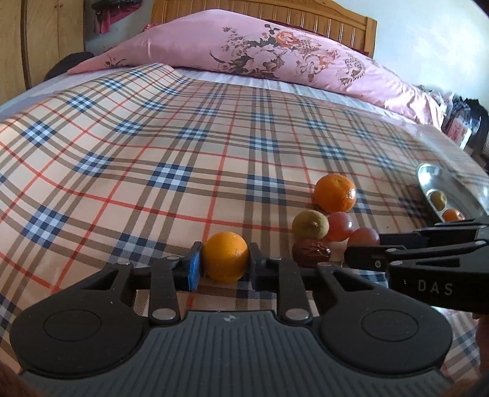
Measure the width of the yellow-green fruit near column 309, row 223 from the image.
31mm

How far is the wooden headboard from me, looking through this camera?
1363mm

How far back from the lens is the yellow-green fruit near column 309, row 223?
168mm

